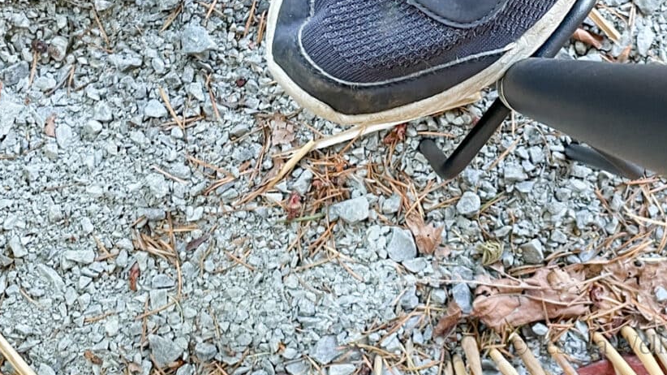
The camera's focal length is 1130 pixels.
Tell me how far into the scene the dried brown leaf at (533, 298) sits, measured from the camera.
roughly 0.513 m
